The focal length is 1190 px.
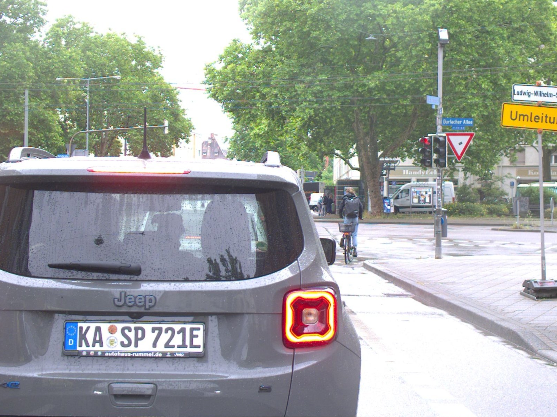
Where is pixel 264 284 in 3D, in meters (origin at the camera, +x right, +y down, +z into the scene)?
(-0.05, 0.28, 4.48)

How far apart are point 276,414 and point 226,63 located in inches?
2863

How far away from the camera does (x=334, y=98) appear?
71.0m

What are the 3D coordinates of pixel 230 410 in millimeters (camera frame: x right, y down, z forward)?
(-175, 731, 4341)

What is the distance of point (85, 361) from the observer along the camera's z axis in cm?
437

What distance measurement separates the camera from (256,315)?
4384 millimetres

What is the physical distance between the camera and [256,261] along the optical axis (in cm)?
441

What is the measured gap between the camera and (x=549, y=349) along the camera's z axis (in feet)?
39.4

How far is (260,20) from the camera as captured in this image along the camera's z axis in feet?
246

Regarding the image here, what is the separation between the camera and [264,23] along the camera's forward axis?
74896 mm

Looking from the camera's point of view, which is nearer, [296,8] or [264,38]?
[296,8]

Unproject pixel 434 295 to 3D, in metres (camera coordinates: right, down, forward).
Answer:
(2.43, 1.35, 18.55)

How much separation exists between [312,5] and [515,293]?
5658 cm

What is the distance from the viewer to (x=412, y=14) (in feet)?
227

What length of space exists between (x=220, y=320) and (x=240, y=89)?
6994 centimetres

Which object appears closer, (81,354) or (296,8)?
(81,354)

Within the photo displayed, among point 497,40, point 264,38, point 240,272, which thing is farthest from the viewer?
point 264,38

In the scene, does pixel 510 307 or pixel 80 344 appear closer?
pixel 80 344

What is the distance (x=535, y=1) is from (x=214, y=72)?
2024cm

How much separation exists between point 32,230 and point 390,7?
6713cm

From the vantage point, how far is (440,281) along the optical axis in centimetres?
2061

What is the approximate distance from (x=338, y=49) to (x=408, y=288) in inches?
2383

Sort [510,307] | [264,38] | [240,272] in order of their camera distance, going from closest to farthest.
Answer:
1. [240,272]
2. [510,307]
3. [264,38]
